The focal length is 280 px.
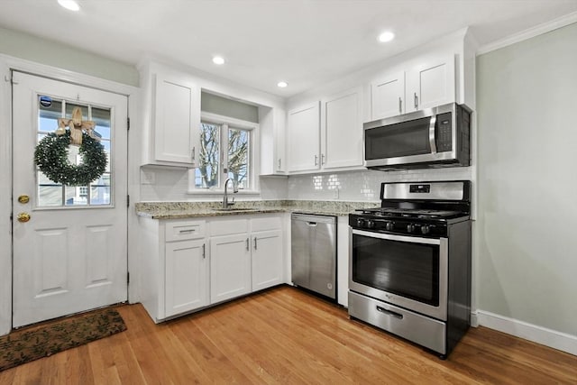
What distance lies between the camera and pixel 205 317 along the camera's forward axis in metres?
2.51

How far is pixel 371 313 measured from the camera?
7.57 feet

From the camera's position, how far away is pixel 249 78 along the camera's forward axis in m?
3.19

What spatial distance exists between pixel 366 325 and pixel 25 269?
2.91m

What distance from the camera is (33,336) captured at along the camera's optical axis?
2115 millimetres

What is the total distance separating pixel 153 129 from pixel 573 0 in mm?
3387

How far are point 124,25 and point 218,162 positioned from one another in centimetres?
169

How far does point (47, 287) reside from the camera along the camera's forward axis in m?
2.39

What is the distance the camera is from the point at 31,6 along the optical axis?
1.96 m

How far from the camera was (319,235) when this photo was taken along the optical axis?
291cm

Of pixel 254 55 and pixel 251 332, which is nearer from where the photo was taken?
pixel 251 332

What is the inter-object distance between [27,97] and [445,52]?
3.51 meters

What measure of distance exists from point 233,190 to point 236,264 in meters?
0.94

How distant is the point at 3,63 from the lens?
2.21 metres

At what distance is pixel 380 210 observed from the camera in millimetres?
2441

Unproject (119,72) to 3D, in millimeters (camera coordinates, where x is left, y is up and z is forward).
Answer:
(1705, 1209, 2779)

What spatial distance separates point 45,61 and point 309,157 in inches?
106

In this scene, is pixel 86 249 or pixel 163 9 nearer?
pixel 163 9

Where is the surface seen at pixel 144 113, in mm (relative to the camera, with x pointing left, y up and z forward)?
(1442, 796, 2764)

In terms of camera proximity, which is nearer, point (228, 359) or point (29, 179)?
point (228, 359)

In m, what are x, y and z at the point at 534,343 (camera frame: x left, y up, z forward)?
(-1.87, -1.15, 2.10)
